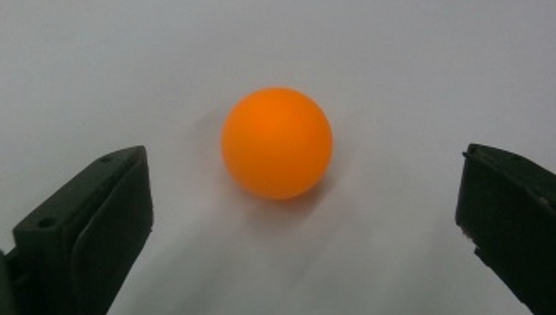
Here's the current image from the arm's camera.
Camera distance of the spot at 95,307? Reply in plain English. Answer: Maybe 67 mm.
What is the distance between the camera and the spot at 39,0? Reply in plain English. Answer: About 180 mm from the camera.
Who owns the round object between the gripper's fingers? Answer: The photo can't tell us who owns it.
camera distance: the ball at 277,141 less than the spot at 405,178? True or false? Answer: true
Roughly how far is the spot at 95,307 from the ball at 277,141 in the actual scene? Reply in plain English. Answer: About 68 mm.
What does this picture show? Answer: A plain orange ball sits on a smooth, pale grey surface, with a dark gripper finger on either side of it.
